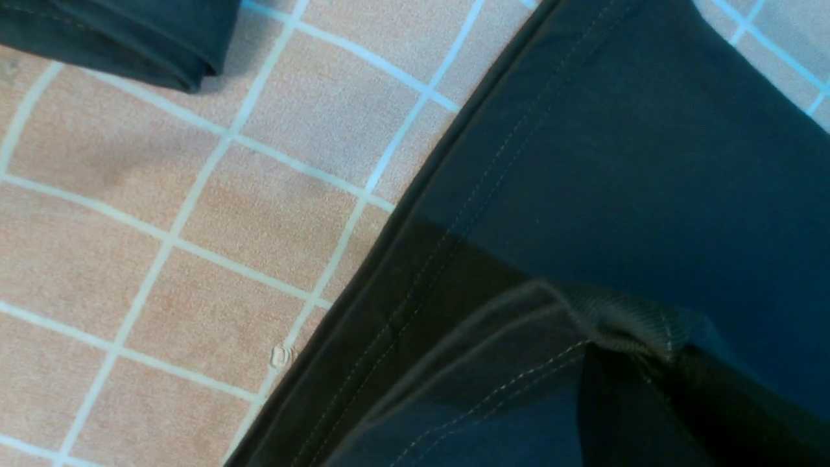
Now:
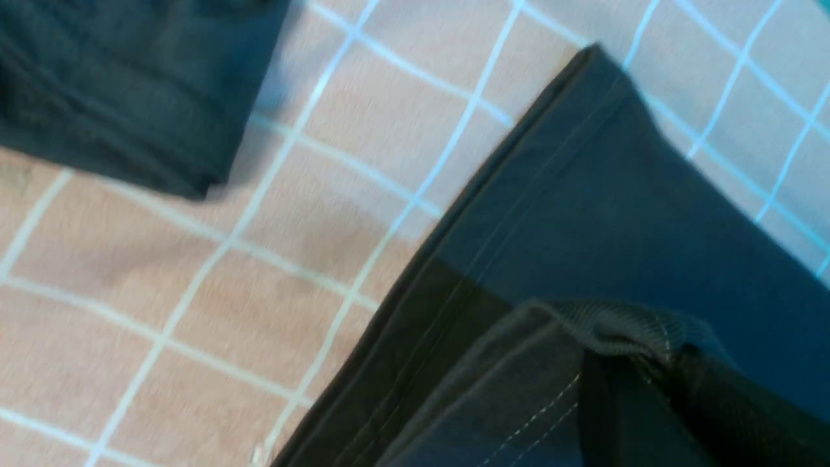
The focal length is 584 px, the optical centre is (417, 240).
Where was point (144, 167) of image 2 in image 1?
[134, 54]
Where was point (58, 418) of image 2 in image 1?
[73, 317]
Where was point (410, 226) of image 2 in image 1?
[423, 121]
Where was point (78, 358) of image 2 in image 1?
[87, 258]
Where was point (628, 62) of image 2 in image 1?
out of view
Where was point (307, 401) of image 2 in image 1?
[325, 302]
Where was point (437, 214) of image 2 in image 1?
[454, 106]
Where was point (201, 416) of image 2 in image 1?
[216, 317]
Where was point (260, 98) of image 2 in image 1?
out of view
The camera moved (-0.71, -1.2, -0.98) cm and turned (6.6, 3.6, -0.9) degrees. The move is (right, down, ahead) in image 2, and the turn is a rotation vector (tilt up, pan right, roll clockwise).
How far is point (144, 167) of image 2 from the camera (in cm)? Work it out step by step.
Match in image 1: (134, 54)
Lens distortion: small
Without the rotation = (134, 54) rotated by (-6.6, -3.6, 0.9) degrees = (99, 116)
Shift in y = 116 - 167 = -51 px
Pixels from centre = 116 - 240 = -124 px
Depth = (focal length * move down - pixels from centre * move ahead) / shift = (584 * (-1.2) - (-124) * (-0.98)) / (-51) = (-700.8 - 121.52) / (-51) = -822.32 / (-51) = 16.1 cm
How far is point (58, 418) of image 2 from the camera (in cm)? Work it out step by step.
Match in image 1: (73, 317)
Lens distortion: small
Without the rotation = (73, 317) rotated by (-6.6, -3.6, 0.9) degrees = (11, 385)
Shift in x = 11 - 58 = -47 px
Pixels from centre = 11 - 417 = -406 px
Depth = (focal length * move right - pixels from centre * move ahead) / shift = (584 * (-0.71) - (-406) * (-0.98)) / (-47) = (-414.64 - 397.88) / (-47) = -812.52 / (-47) = 17.3 cm
